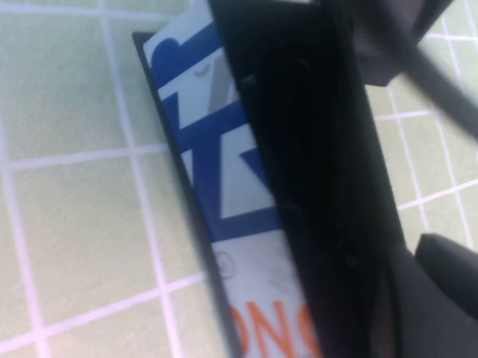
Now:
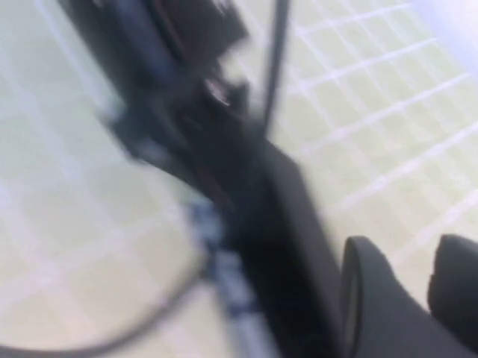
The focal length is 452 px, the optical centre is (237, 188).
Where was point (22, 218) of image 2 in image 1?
out of view
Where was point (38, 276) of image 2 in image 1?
out of view
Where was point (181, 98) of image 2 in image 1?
moved
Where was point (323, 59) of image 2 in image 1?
out of view
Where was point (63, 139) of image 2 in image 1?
out of view
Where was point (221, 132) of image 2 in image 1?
moved
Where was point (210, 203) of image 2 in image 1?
moved
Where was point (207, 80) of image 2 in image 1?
moved
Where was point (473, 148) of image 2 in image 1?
out of view
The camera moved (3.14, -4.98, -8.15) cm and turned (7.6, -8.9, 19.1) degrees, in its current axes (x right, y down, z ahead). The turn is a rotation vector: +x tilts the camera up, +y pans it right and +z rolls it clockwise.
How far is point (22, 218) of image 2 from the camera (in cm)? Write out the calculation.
Match in image 1: out of view, so can't triangulate
Depth by eye ~ 24.1 cm
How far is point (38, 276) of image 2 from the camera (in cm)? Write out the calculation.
Match in image 1: out of view, so can't triangulate
Depth by eye ~ 22.8 cm
